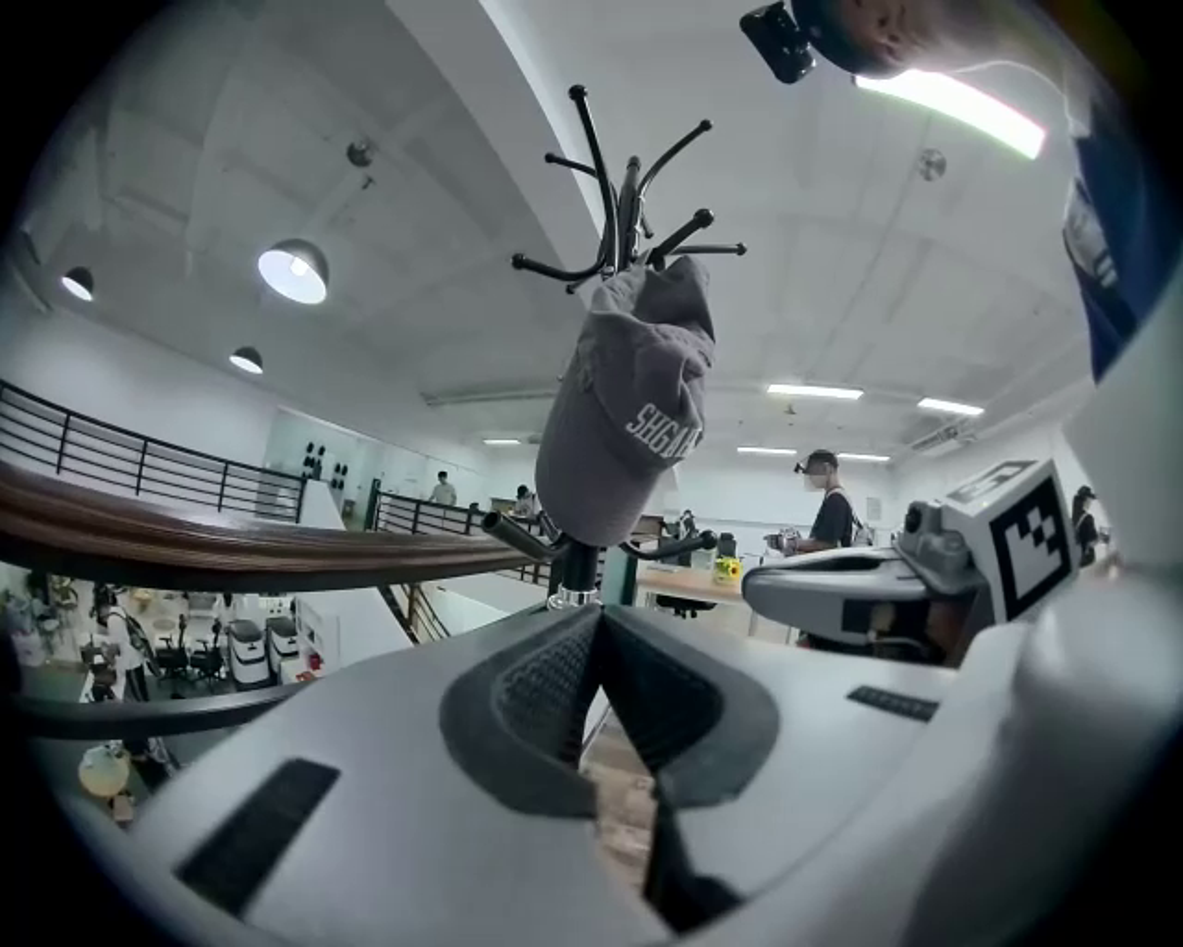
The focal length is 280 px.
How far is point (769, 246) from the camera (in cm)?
187.4
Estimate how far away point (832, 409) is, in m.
4.03
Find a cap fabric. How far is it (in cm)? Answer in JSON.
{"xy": [625, 415], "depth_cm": 19.1}
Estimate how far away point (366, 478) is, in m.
5.12
